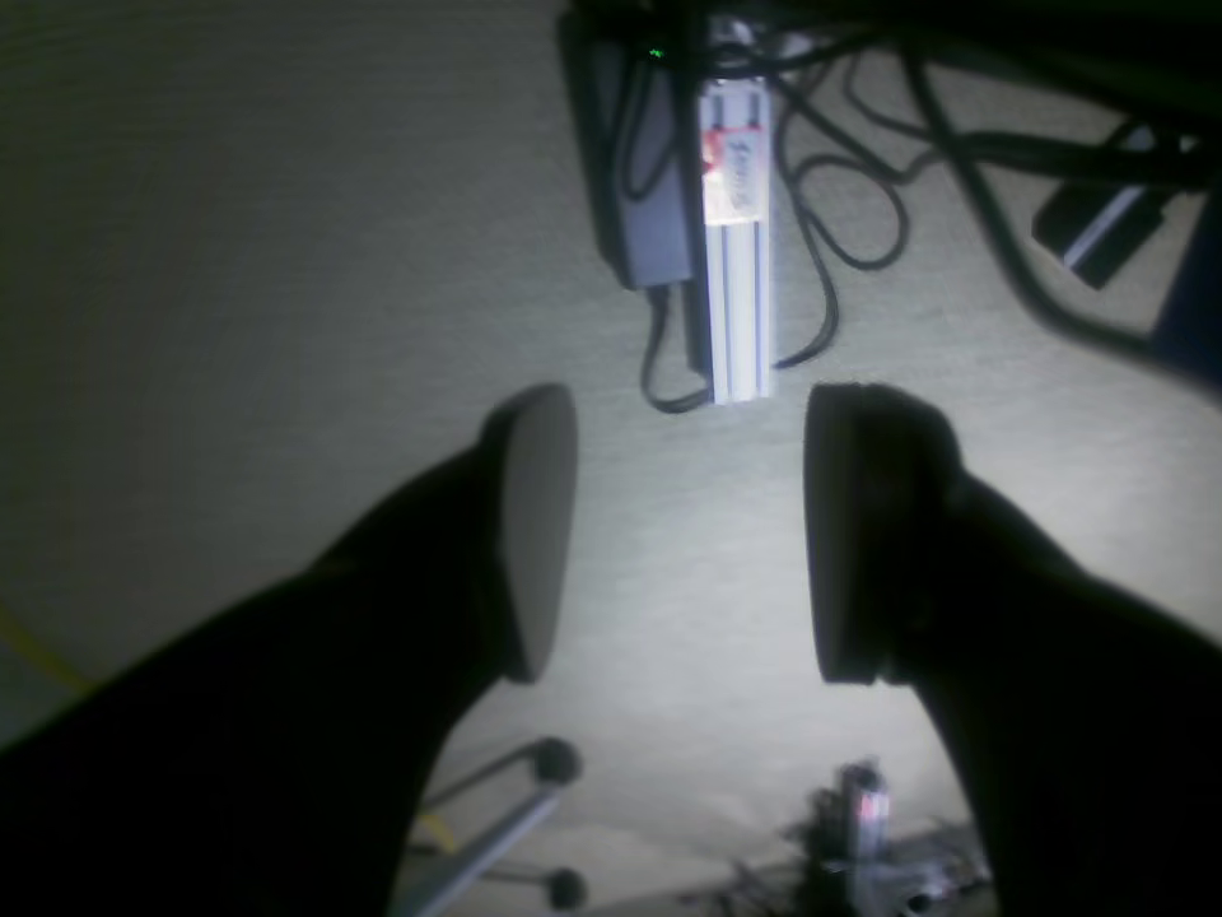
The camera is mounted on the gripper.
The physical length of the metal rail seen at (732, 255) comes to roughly 29 cm.
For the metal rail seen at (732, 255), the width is 6 cm.
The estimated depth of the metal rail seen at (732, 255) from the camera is 61 cm.
